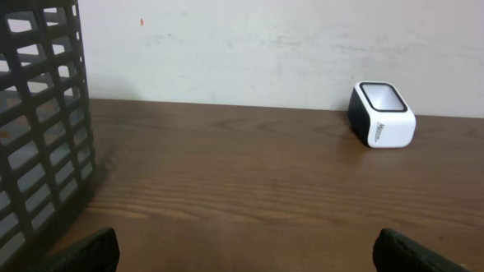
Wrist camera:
distance camera to the grey basket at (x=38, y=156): 0.226 m
the grey basket side-to-side offset from the gripper axis: 0.177 m left
